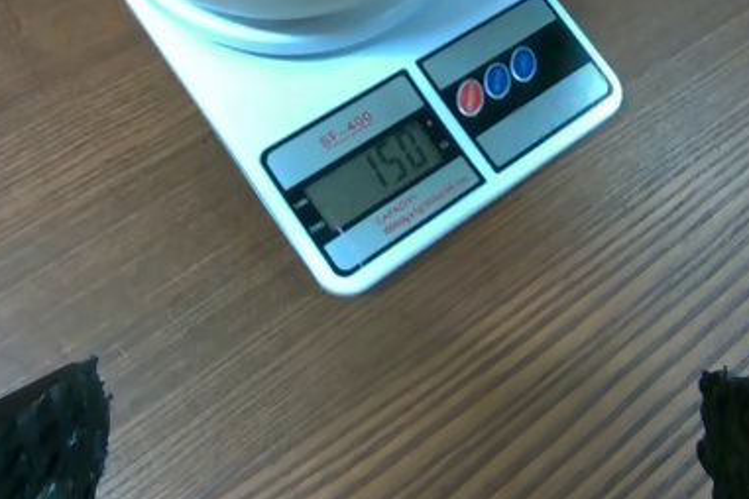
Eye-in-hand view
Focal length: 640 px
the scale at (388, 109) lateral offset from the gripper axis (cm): left 1.1
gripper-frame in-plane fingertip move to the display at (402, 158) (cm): left 0.6 / down 2.8
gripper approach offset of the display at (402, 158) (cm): 15.2
